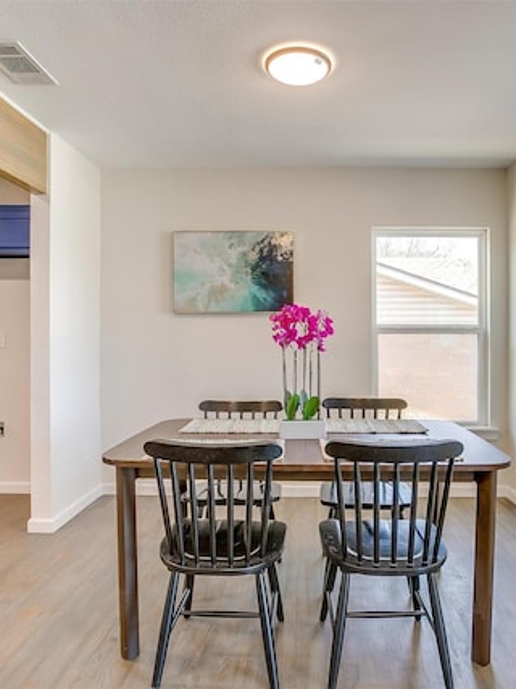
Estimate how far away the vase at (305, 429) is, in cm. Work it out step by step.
Edge pixels: (279, 429), (326, 429)
Real size ≈ 20.5 cm
Size in the image = 326 − 279 = 47 px
Focal length ≈ 490 px
Distance from the camera = focal length × real size / size in the image = 490 × 20.5 / 47 = 213.7 cm
